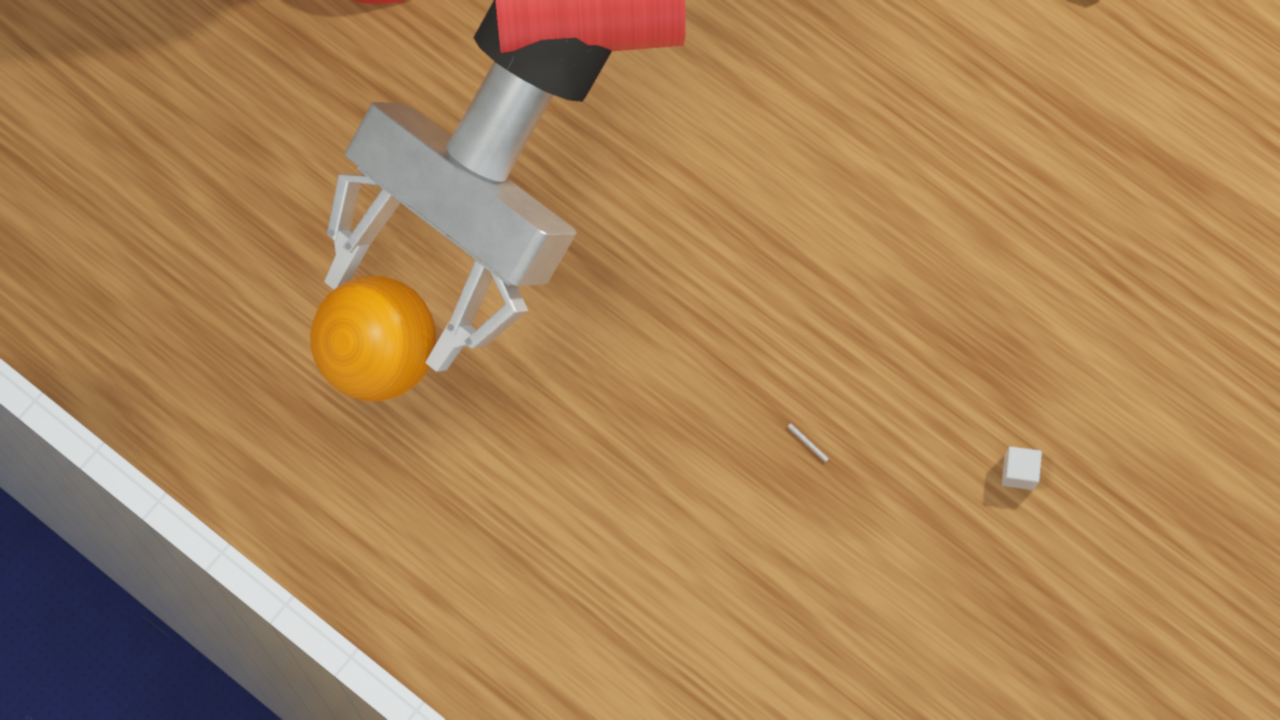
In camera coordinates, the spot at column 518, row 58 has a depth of 4.6 feet.
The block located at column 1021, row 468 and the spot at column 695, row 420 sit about 0.8 feet from each other.
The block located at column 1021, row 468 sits 5.5 feet from the camera.
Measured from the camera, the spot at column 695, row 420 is 5.6 feet away.
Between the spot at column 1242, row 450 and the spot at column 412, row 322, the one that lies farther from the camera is the spot at column 1242, row 450.
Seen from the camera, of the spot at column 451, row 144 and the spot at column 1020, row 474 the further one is the spot at column 1020, row 474.
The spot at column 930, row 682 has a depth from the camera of 5.4 feet.
